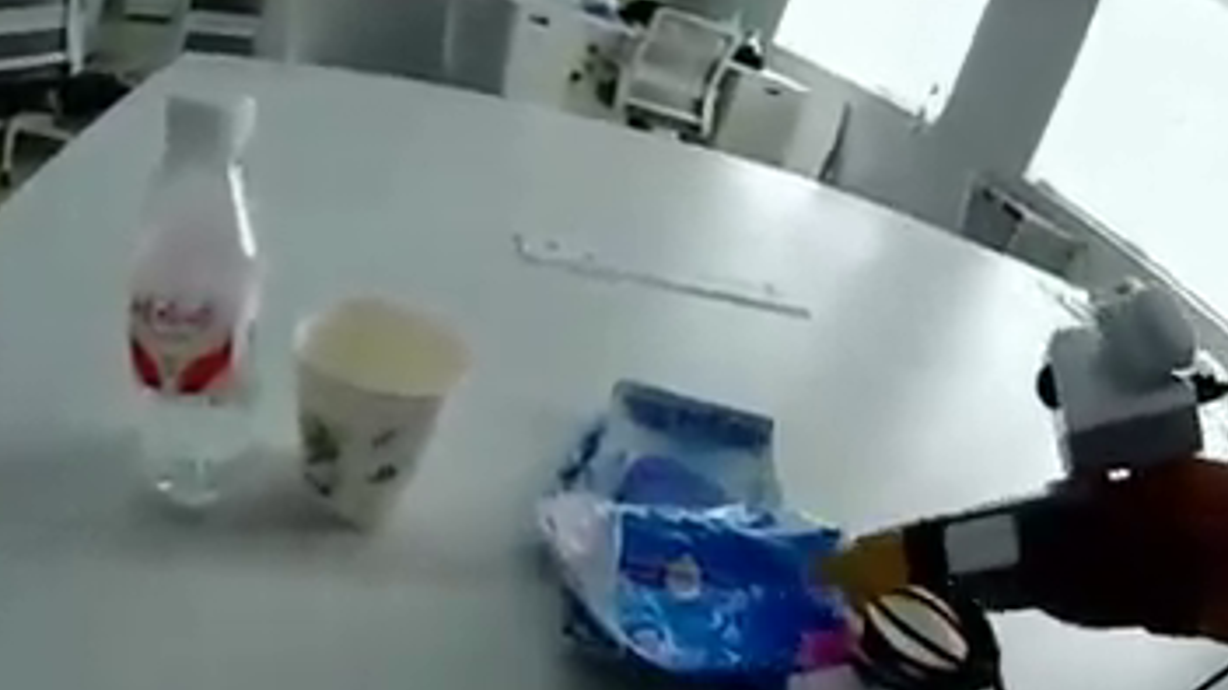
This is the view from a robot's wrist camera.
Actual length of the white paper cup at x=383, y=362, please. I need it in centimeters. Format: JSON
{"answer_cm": 8.6}
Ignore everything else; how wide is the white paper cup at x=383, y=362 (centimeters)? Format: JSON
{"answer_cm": 5.8}
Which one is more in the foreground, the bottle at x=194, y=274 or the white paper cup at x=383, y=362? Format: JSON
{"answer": "bottle"}
